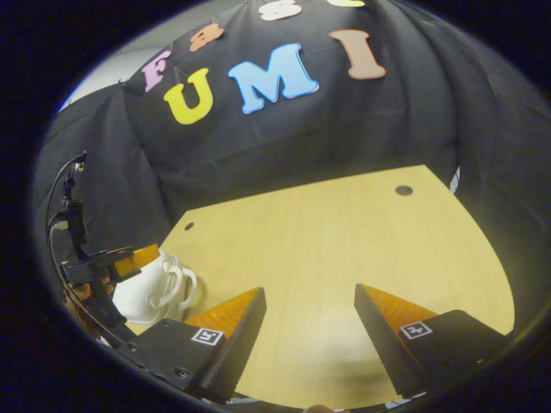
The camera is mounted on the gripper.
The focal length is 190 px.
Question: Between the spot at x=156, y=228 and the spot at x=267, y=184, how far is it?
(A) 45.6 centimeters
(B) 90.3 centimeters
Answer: B

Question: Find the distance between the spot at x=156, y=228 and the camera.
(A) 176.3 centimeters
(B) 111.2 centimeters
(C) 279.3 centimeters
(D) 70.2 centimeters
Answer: B

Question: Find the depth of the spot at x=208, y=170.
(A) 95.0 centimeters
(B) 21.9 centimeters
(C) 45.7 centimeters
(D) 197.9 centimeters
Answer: A

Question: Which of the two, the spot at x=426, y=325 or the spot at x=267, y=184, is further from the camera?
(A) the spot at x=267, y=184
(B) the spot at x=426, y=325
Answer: A

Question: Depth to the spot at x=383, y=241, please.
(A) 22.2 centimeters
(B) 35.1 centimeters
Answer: B

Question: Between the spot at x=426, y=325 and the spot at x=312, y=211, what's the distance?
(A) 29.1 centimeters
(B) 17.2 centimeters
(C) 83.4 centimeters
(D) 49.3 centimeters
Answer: D

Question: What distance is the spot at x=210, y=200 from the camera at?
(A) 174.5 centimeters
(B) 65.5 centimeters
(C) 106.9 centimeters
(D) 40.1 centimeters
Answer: C

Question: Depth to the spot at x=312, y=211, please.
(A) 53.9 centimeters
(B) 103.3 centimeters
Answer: A

